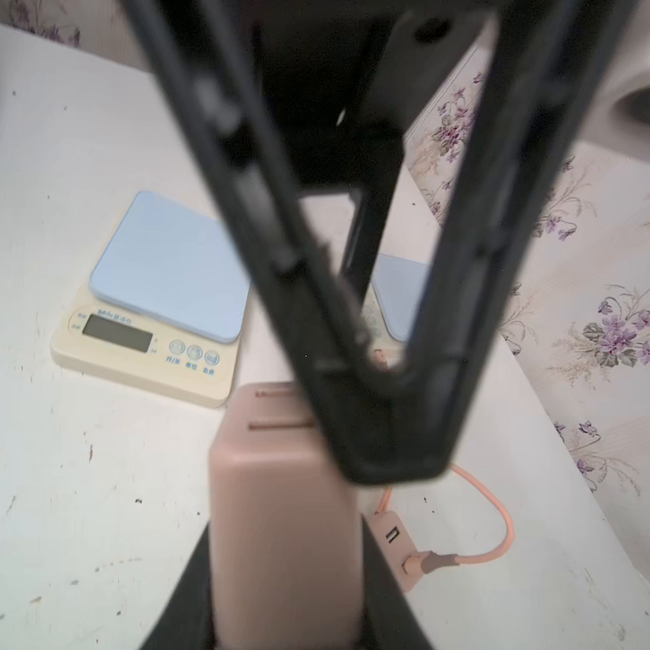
Question: Would the test x > width / 2 evaluate to true for the pale blue platform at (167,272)?
Answer: no

Question: Swinging the camera to the left, is the pale blue platform lost from view earlier or later than the middle of the current shot?
Answer: later

Question: Which half of a non-mirrored copy of this photo contains the electronic scale at (149,330), right or left?
Answer: left

